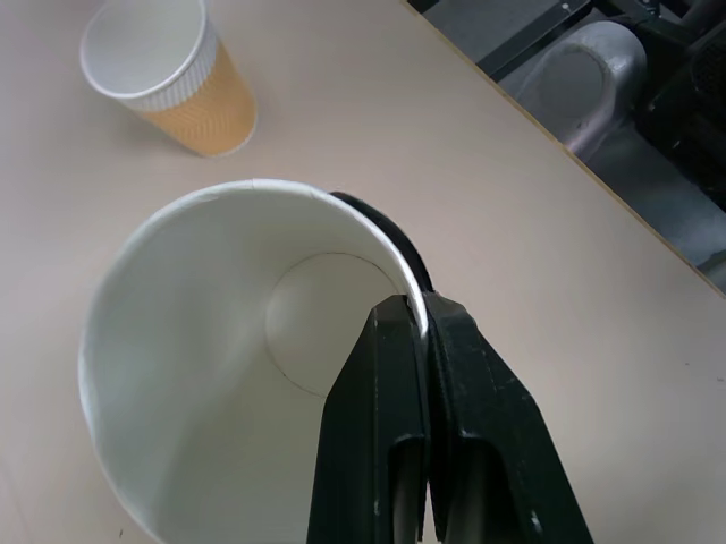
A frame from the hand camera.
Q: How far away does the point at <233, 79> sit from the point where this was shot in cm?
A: approx. 26.4 centimeters
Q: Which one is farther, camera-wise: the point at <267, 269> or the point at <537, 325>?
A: the point at <537, 325>
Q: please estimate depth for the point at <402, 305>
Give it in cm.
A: approx. 8.3 centimeters
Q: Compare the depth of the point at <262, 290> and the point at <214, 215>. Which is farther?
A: the point at <262, 290>
